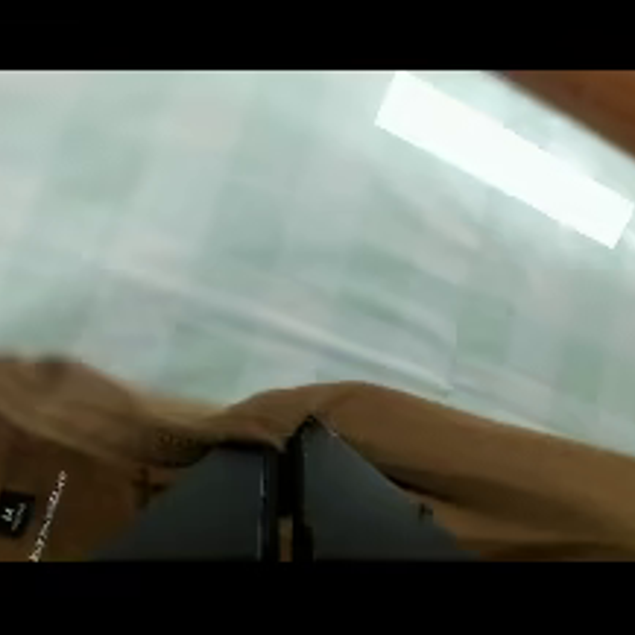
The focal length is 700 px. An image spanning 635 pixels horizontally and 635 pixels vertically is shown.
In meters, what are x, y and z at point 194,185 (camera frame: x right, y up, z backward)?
(-0.063, 0.067, -0.358)

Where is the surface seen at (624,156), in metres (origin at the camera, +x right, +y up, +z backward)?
(0.216, 0.114, -0.504)

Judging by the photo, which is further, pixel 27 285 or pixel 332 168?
pixel 332 168

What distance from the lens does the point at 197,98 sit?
14.40 inches

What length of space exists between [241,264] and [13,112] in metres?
0.129

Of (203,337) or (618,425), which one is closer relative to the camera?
(203,337)

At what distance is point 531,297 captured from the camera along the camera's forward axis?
0.447m

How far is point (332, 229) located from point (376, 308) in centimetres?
5.0

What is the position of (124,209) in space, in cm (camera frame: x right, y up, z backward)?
(-9.4, 5.3, -33.9)

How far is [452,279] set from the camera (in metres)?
0.422

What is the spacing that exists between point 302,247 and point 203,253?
0.056m

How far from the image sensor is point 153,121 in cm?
35.3

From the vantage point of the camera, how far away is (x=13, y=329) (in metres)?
0.309

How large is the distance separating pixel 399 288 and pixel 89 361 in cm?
17.6

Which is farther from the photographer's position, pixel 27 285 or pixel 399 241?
pixel 399 241

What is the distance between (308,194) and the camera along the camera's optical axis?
0.386 metres

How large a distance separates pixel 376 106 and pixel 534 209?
12.6cm

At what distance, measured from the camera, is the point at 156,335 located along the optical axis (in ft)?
1.107

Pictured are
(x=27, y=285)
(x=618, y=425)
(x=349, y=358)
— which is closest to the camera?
(x=27, y=285)

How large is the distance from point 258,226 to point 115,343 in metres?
0.098

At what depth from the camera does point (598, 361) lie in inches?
18.34

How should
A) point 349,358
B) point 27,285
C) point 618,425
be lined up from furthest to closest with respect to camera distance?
point 618,425
point 349,358
point 27,285

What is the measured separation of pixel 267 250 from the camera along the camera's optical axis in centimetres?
37.0
